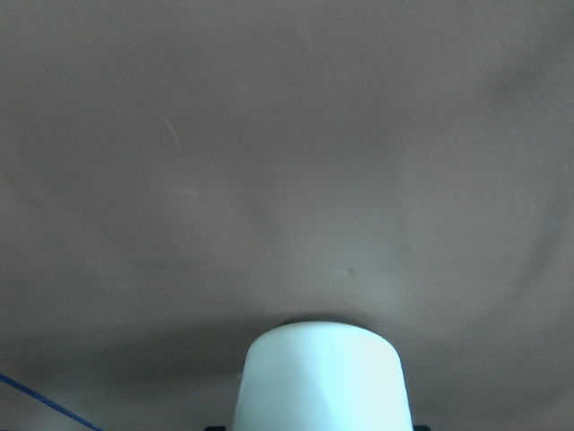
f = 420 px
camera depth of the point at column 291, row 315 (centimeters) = 15
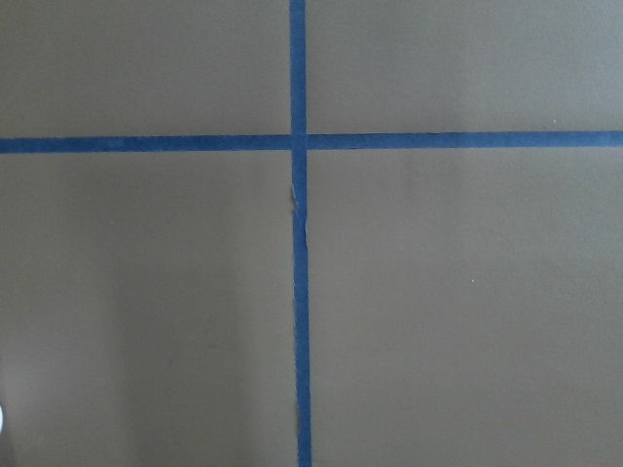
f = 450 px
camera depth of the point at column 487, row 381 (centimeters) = 32
